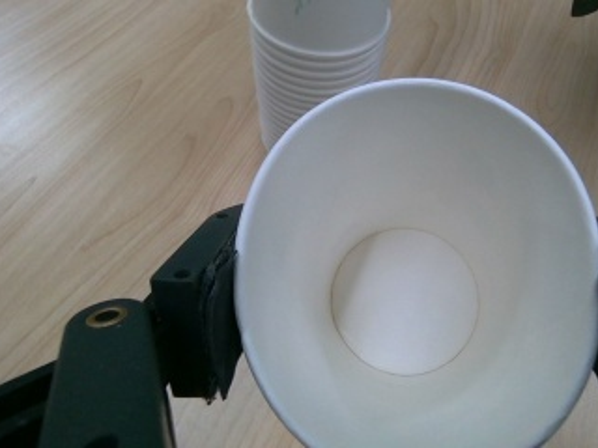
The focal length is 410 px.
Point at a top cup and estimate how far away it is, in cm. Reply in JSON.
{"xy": [327, 30], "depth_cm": 18.3}
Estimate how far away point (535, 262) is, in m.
0.09
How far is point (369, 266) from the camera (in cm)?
13.3
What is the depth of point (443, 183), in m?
0.11
